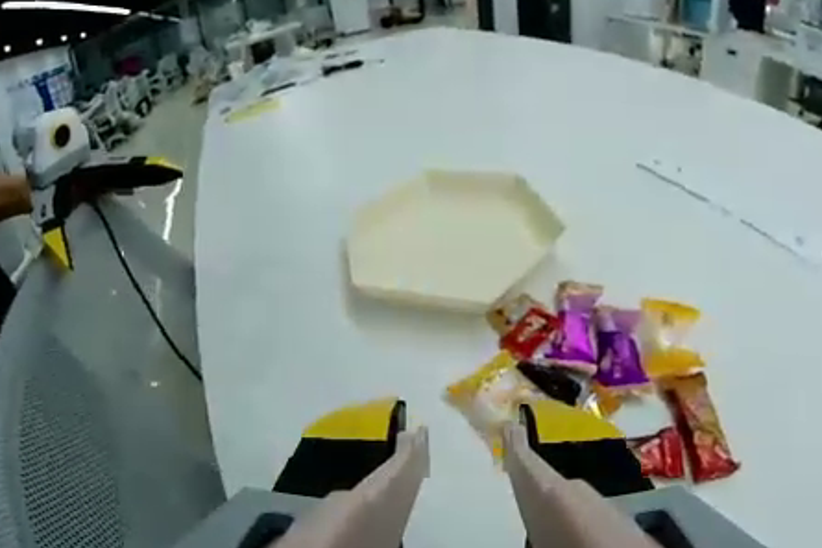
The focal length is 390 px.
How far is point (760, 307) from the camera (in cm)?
27.8
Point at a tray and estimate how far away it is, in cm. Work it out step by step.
Pixel: (446, 240)
Opposite edges: (350, 235), (551, 245)
Size in the image = √((551 - 350)² + (245 - 235)²) = 201 px
Physical size ≈ 20.0 cm
Depth = focal length · physical size / size in the image = 390 · 20.0 / 201 = 38.8 cm
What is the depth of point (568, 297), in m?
0.30
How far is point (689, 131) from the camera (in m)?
0.59
